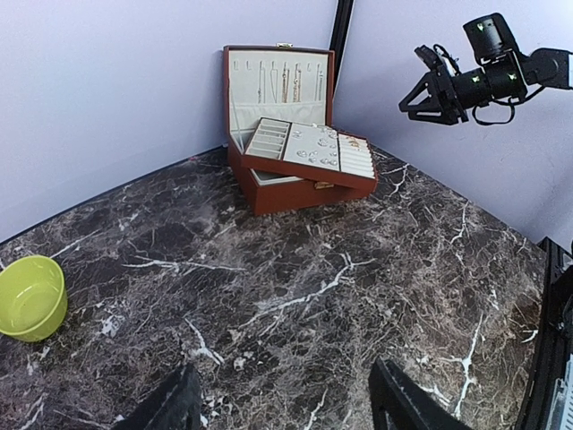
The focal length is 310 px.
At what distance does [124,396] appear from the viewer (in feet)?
0.823

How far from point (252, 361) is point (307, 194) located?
283 mm

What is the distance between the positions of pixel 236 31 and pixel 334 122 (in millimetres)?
459

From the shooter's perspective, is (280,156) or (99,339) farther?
(280,156)

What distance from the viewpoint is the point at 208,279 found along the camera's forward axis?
383 mm

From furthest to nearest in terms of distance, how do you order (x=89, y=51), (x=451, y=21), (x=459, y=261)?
(x=451, y=21)
(x=459, y=261)
(x=89, y=51)

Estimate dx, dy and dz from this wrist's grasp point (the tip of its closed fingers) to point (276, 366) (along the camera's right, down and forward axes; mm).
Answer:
(-6, 109, 214)

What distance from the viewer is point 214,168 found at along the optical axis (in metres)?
0.579

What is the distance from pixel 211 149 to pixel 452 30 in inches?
24.57

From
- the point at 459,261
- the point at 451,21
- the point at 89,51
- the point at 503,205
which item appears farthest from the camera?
the point at 503,205

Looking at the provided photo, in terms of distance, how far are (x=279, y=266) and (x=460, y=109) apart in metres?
0.358

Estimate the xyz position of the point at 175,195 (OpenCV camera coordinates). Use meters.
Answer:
(-0.177, -0.035, 0.502)

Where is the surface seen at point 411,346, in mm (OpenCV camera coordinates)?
(166, 163, 338)

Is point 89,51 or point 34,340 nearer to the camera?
point 34,340

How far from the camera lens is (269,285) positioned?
1.281 ft

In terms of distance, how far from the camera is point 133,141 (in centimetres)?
50.3

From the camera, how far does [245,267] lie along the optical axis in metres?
0.408

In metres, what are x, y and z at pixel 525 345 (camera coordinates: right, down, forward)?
(0.380, 0.198, 0.336)

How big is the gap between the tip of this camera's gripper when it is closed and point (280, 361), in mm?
244

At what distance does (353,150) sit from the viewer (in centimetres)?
51.7

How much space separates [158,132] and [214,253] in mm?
276

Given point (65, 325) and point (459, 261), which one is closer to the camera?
point (65, 325)

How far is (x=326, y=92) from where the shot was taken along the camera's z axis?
0.626 meters

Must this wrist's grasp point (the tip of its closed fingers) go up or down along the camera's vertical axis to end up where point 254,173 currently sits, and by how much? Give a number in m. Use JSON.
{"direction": "up", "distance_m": 0.125}

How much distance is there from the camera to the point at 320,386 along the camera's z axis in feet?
0.960

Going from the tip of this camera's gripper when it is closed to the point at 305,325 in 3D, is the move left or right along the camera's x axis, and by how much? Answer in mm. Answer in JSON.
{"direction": "right", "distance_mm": 29}

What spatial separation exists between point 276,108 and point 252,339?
1.471 ft
